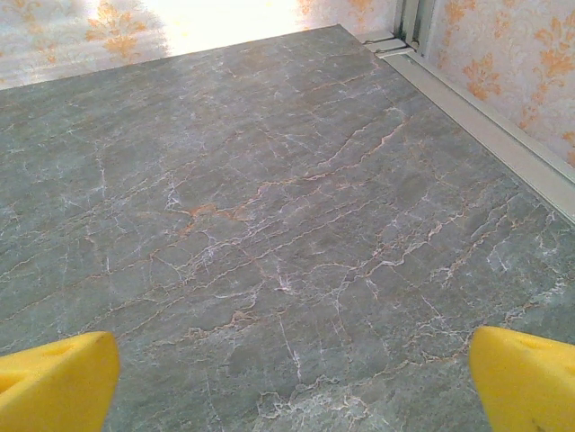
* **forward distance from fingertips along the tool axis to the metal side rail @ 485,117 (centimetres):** 25
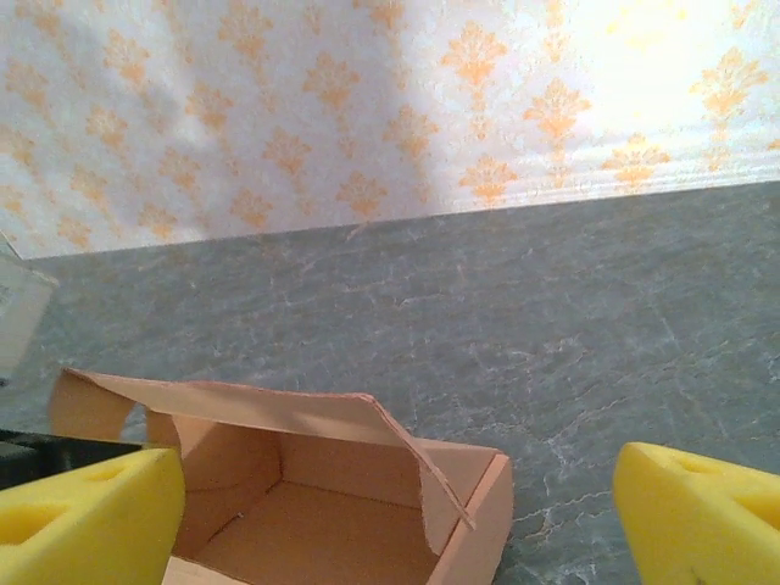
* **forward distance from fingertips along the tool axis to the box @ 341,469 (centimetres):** 13
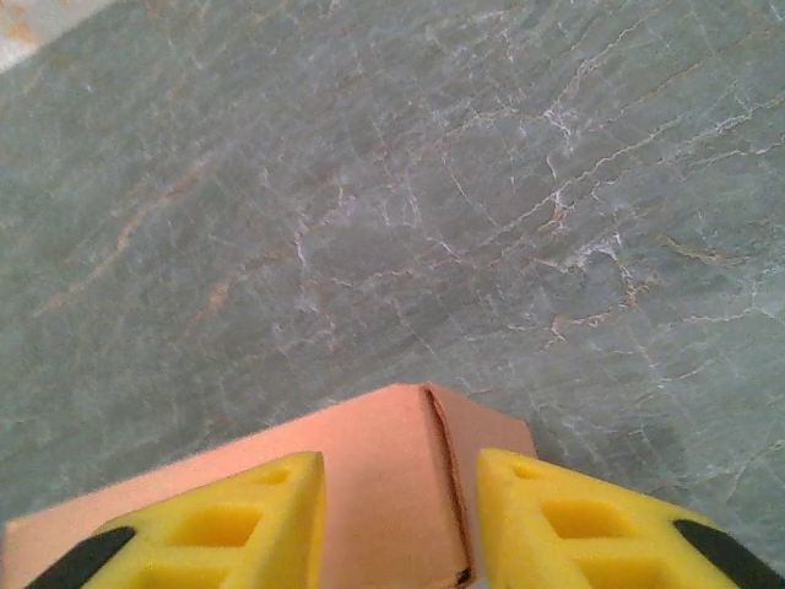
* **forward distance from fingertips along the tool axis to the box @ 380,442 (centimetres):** 1
